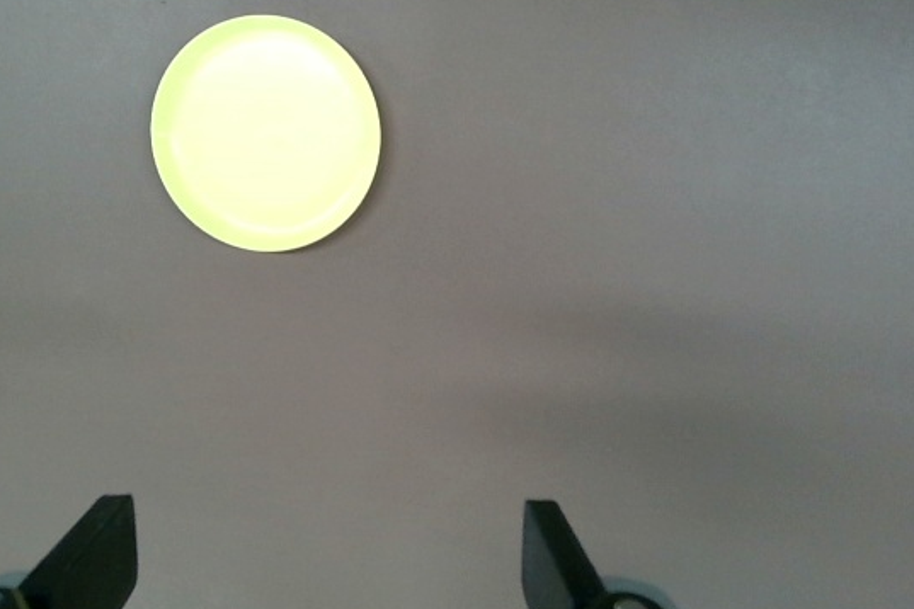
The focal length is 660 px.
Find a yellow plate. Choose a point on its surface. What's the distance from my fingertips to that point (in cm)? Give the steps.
Where the fingertips would meet: pixel (337, 516), depth ≈ 16.4 cm
Yellow plate: pixel (264, 128), depth ≈ 52.6 cm
Forward = object depth − fingertip depth = 52.6 − 16.4 = 36.2 cm
Right of the fingertips ≈ -8.2 cm
Down from the fingertips ≈ -17.8 cm
Straight-line distance = √(forward² + right² + down²) = √(36.2² + (-8.2)² + (-17.8)²) = 41.2 cm
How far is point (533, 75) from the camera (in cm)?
51.2
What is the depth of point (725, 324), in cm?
54.0
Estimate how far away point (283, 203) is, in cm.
53.7
